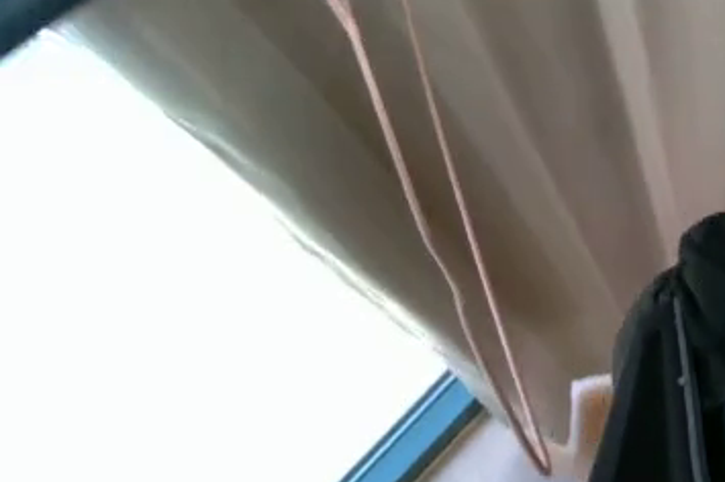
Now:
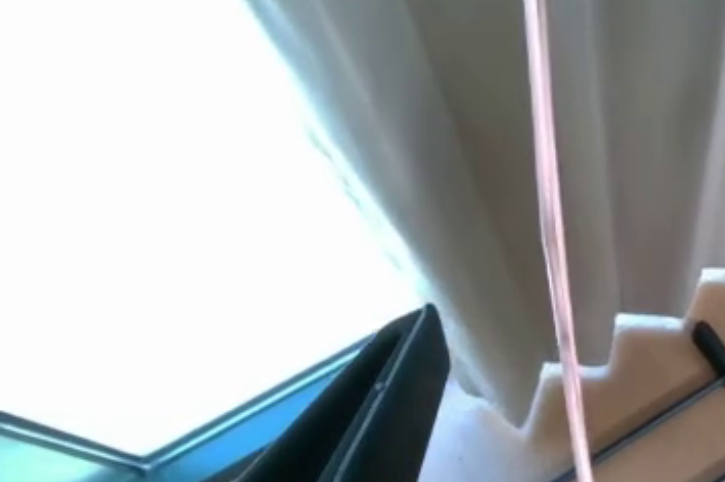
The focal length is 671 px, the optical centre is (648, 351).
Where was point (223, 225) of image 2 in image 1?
[261, 345]
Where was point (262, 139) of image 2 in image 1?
[269, 264]
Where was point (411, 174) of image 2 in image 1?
[389, 251]
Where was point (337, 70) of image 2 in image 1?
[302, 188]
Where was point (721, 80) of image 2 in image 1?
[622, 87]
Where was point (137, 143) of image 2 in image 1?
[175, 299]
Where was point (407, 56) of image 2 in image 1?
[355, 158]
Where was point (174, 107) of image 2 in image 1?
[193, 260]
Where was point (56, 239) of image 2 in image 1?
[137, 398]
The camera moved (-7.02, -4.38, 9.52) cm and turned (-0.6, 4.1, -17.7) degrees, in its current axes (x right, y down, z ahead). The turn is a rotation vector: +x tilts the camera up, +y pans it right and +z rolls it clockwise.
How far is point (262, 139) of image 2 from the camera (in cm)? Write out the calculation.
Match in image 1: (269, 264)
Lens distortion: small
Without the rotation = (269, 264) rotated by (0.6, -4.1, 17.7) degrees = (251, 129)
Parallax in x = 251 - 262 = -11 px
Pixels from centre = 251 - 648 = -397 px
Depth = (focal length * move right - pixels from centre * move ahead) / parallax = (671 * (-7.02) - (-397) * 9.52) / (-11) = (-4710.42 - (-3779.44)) / (-11) = -930.98 / (-11) = 84.6 cm
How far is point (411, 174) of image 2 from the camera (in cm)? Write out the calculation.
Match in image 1: (389, 251)
Lens distortion: small
Without the rotation = (389, 251) rotated by (0.6, -4.1, 17.7) degrees = (378, 157)
Parallax in x = 378 - 411 = -33 px
Pixels from centre = 378 - 648 = -270 px
Depth = (focal length * move right - pixels from centre * move ahead) / parallax = (671 * (-7.02) - (-270) * 9.52) / (-33) = (-4710.42 - (-2570.4)) / (-33) = -2140.02 / (-33) = 64.8 cm
